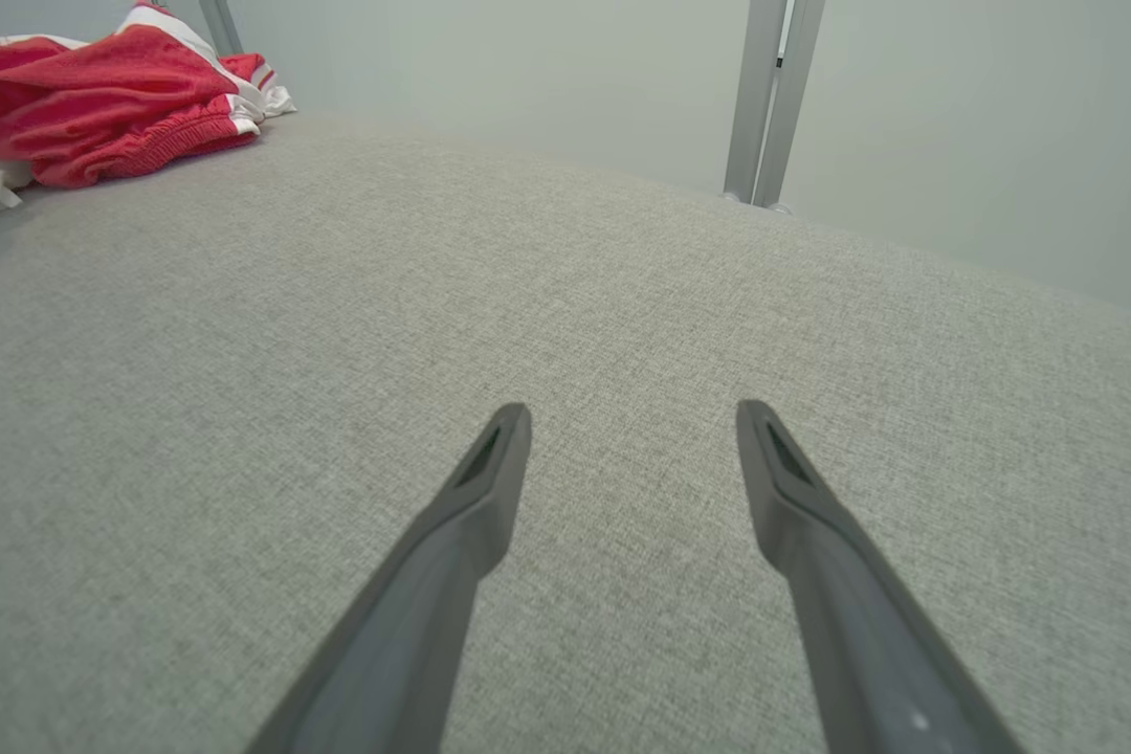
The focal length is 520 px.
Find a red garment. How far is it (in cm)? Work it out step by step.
Pixel: (113, 106)
Endpoints: (94, 42), (120, 176)
Size in pixels = √((120 − 94)² + (176 − 42)²) = 136 px
Real size ≈ 8.7 cm
Depth = focal length × real size ÷ size in pixels = 520 × 8.7 ÷ 136 = 33.3 cm
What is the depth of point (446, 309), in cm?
22.0
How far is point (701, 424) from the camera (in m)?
0.174
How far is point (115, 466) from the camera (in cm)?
16.3
